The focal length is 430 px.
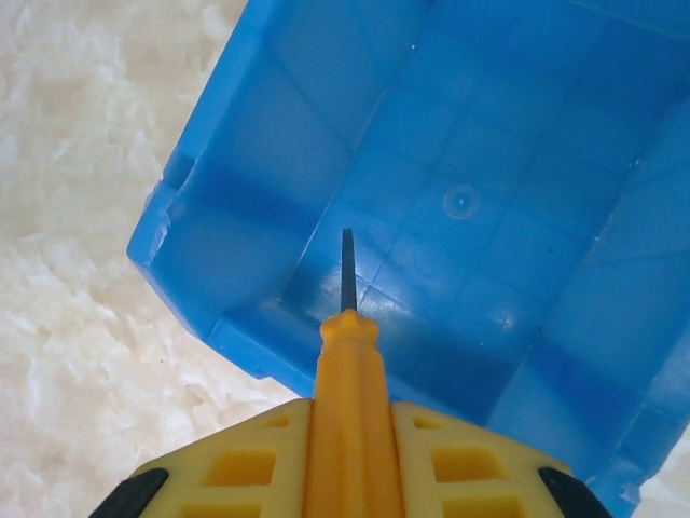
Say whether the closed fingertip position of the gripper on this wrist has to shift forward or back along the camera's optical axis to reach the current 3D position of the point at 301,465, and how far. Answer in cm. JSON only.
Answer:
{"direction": "back", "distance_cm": 2.7}

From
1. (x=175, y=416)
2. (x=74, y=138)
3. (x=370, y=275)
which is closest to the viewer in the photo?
(x=370, y=275)

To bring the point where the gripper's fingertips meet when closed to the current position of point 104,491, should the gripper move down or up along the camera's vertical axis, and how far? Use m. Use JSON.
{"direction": "down", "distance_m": 0.110}

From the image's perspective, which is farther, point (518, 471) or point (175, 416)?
point (175, 416)

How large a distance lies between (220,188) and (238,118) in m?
0.024

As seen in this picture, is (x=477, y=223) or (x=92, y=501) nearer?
(x=477, y=223)

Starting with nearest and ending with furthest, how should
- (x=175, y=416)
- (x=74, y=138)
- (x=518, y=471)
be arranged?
(x=518, y=471), (x=175, y=416), (x=74, y=138)

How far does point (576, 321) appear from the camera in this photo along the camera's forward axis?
0.170 metres

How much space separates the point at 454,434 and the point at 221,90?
114mm

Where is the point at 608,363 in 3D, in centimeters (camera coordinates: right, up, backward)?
(7.9, -3.0, -12.5)

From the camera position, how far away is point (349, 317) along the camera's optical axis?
0.376ft

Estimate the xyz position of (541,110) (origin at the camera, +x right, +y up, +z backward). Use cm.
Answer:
(9.8, 7.6, -20.9)

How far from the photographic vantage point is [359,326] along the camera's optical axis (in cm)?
11.2

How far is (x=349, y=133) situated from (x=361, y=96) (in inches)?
0.73

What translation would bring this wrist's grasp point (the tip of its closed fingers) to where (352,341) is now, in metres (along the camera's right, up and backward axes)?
(0.001, 0.016, -0.010)

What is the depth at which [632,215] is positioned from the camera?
176mm

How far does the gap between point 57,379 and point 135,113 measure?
7.25 inches

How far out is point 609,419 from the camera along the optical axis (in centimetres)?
10.8

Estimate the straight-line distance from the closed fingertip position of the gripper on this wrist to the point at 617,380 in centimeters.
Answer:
7.8

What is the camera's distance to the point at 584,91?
8.05 inches

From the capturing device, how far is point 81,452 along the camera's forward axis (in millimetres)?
274

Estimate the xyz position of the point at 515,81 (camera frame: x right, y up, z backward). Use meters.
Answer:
(0.086, 0.092, -0.213)

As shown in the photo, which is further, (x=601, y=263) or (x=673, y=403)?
(x=601, y=263)

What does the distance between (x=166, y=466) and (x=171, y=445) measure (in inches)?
8.73

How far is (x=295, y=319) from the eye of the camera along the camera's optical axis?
226mm

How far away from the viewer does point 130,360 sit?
10.51 inches

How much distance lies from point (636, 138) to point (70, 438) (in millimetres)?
371
